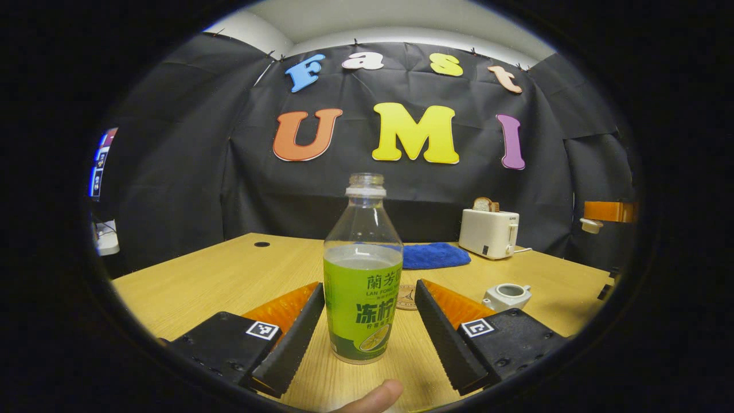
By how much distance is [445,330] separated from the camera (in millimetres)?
73

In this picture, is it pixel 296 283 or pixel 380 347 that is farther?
pixel 296 283

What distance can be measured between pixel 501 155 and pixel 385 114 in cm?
53.4

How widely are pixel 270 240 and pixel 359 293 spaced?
0.571 m

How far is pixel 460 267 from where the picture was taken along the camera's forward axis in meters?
0.403

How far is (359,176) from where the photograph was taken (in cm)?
11.8

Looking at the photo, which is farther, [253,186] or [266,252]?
[253,186]

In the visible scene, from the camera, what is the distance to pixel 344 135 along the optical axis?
634mm

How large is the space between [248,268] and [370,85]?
0.856 meters

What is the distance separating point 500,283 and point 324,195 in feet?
1.975

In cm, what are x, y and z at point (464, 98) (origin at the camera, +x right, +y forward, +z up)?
(45.0, 60.6, 58.5)

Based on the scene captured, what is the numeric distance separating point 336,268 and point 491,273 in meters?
0.416

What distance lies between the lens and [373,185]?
11.8 centimetres

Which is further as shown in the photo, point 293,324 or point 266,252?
point 266,252

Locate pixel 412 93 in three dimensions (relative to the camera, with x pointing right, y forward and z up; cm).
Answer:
(18.6, 60.2, 55.3)

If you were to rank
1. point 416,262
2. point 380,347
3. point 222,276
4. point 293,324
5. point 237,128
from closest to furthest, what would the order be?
1. point 293,324
2. point 380,347
3. point 222,276
4. point 416,262
5. point 237,128

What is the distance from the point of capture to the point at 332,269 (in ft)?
0.362

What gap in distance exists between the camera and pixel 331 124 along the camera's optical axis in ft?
2.094

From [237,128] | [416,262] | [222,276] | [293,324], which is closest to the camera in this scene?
[293,324]

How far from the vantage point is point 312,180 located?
0.634 m

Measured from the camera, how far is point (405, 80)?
23.65 inches

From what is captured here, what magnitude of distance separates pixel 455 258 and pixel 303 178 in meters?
0.578

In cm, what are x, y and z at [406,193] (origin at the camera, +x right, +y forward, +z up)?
(13.5, 62.2, 6.9)
